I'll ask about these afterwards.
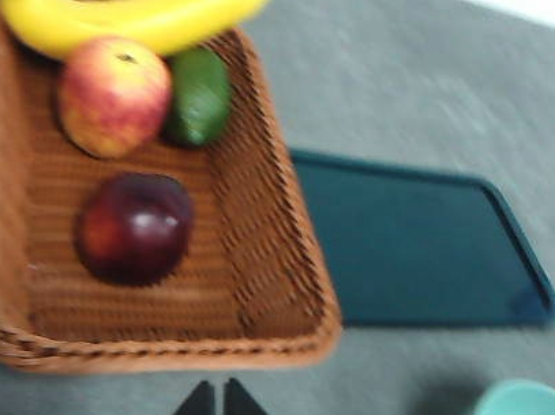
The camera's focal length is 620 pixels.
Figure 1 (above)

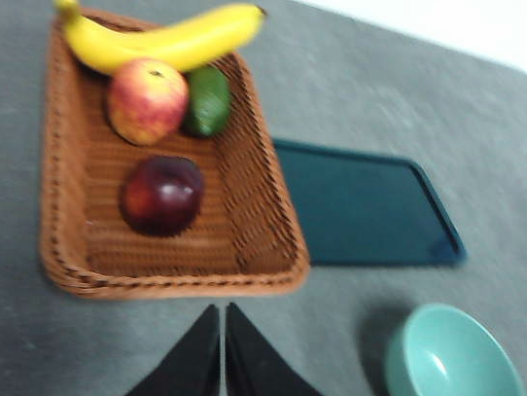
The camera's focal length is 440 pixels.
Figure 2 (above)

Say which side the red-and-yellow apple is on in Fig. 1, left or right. left
